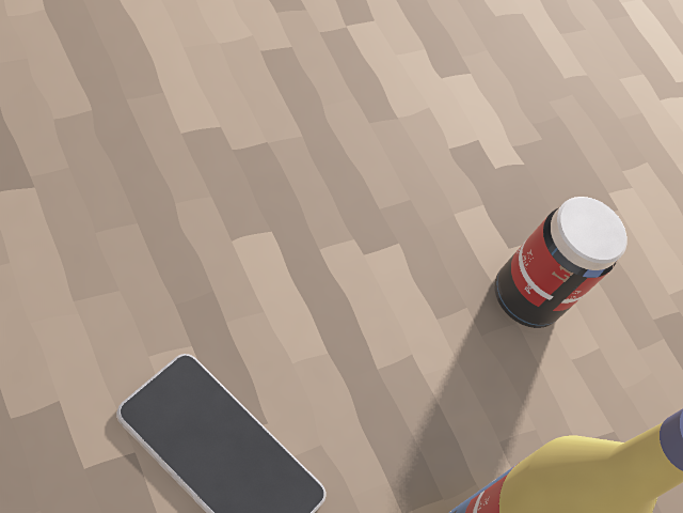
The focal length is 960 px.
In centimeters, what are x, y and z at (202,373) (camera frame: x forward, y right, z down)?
(70.9, -10.3, 8.6)

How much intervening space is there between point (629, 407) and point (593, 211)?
18.1 centimetres

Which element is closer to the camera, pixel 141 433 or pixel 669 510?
pixel 141 433

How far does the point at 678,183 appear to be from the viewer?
0.963 metres

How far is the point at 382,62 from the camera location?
0.928m

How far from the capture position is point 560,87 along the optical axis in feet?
3.225

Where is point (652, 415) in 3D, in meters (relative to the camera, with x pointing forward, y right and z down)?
(0.816, 0.265, 0.135)

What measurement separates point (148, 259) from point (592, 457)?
15.23 inches

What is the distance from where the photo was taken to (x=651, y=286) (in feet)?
2.907

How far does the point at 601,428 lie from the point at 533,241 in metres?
0.169

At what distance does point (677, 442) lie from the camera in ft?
1.477

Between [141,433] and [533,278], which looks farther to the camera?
[533,278]

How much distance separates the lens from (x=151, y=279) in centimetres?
74.4

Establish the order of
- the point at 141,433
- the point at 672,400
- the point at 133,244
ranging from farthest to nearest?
the point at 672,400
the point at 133,244
the point at 141,433

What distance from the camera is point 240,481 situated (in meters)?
0.678

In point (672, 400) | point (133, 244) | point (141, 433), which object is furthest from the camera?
point (672, 400)

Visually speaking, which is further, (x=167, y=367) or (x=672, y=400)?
(x=672, y=400)

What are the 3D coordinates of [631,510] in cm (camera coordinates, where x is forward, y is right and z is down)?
(50.0, 15.1, 13.2)

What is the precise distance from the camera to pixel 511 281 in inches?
31.40

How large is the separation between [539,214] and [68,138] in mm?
424

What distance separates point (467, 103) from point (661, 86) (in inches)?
9.49

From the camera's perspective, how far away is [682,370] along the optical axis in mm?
849

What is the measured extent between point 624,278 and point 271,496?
15.72 inches
